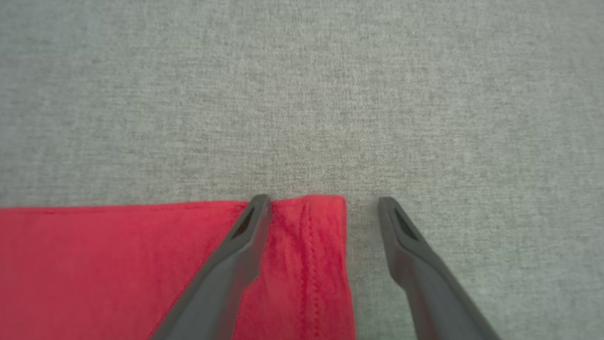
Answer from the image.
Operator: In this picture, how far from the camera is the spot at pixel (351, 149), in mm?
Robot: Looks like 104 mm.
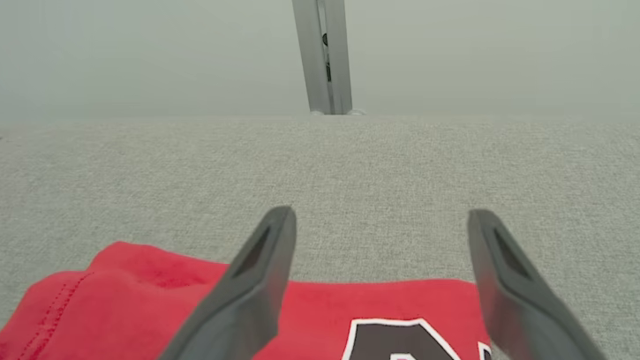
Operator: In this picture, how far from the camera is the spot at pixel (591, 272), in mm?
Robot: Looks like 224 mm.
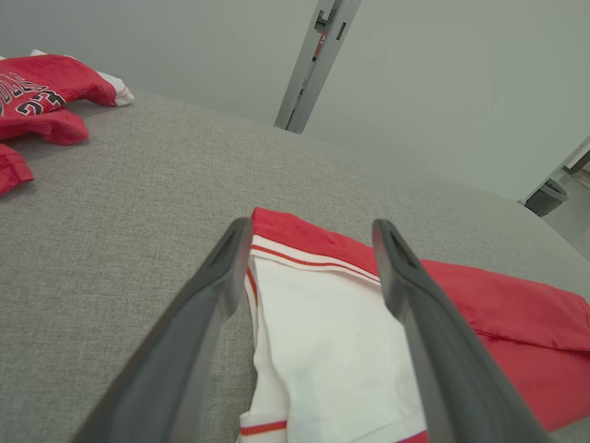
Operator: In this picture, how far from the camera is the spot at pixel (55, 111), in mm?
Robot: Looks like 240 mm.
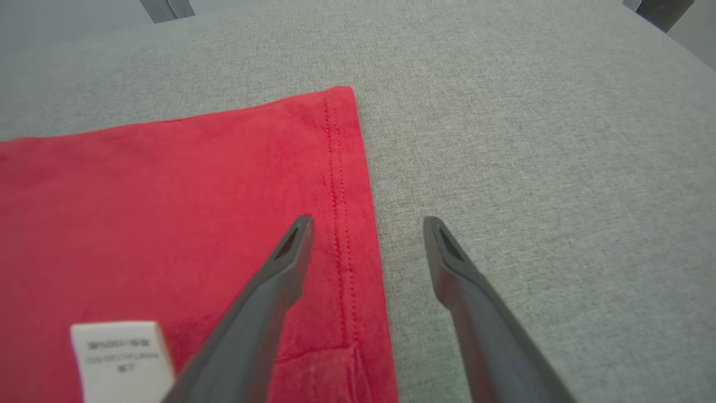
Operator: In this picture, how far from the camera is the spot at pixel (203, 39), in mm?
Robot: Looks like 203 mm.
